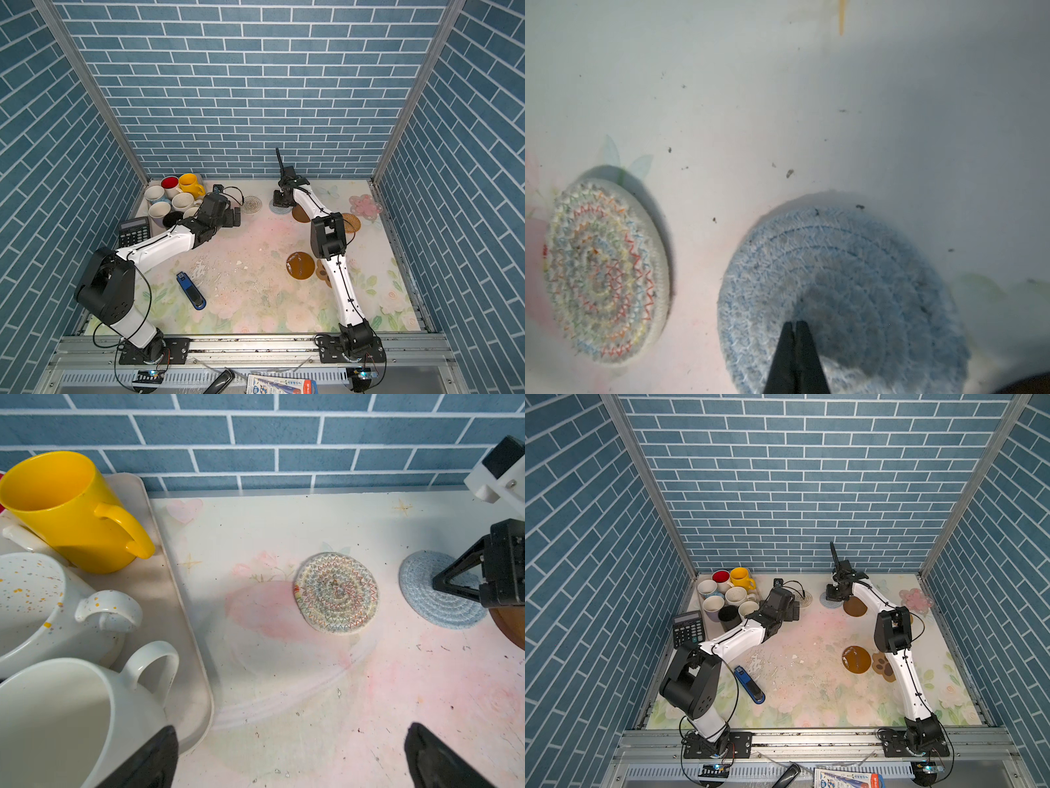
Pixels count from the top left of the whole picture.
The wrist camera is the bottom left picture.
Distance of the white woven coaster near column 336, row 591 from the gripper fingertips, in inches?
~8.2 inches
